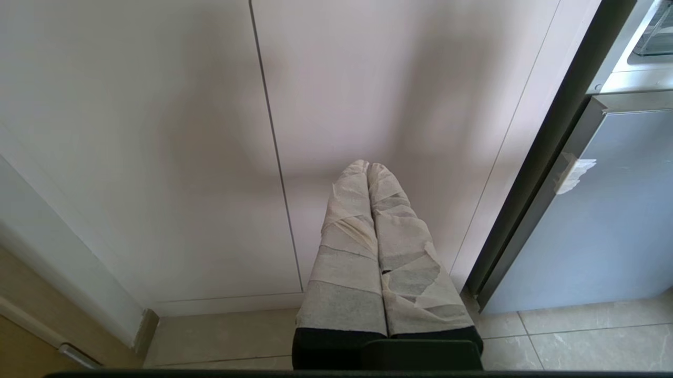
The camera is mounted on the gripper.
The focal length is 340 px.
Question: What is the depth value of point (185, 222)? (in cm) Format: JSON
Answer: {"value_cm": 80.0}

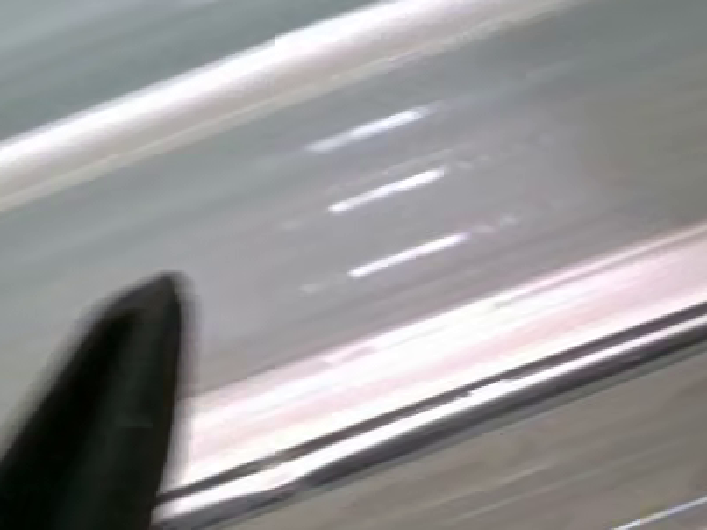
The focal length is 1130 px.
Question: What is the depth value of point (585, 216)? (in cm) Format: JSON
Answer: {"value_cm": 34.5}

